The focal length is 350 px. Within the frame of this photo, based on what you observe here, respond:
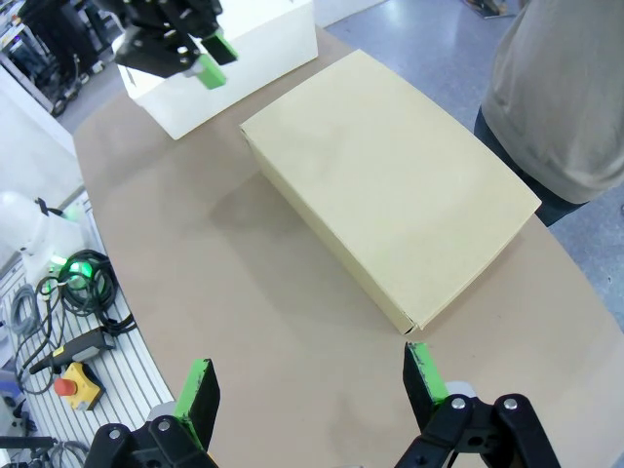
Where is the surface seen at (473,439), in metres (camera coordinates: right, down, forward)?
(0.049, 0.058, 0.087)

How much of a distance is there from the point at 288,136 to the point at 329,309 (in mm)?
235

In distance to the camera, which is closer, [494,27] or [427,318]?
[427,318]

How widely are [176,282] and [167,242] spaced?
0.073 meters

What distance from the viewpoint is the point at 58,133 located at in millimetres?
1534

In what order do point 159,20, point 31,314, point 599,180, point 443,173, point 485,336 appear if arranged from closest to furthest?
point 159,20
point 443,173
point 485,336
point 599,180
point 31,314

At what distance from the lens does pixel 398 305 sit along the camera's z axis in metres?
0.347

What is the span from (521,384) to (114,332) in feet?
2.472

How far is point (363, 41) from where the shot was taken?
1955mm

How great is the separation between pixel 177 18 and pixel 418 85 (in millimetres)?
1839

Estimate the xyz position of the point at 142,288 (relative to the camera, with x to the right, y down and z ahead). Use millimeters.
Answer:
(-276, 69, 535)

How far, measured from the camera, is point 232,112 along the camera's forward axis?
62.2 centimetres

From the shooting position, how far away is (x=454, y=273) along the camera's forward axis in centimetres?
34.5

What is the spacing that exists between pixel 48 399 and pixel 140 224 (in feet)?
1.820

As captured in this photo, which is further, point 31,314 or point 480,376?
point 31,314

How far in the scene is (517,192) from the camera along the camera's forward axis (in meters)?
0.359

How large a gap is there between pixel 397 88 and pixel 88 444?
91.8 centimetres

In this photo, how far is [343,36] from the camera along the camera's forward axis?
1999mm

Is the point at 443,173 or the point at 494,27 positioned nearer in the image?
the point at 443,173

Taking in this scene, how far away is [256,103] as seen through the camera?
0.619m

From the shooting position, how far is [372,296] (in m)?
0.457

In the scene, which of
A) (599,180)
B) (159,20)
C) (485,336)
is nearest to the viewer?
(159,20)

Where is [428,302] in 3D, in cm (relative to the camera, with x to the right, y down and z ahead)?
(11.9, 5.7, 34.1)
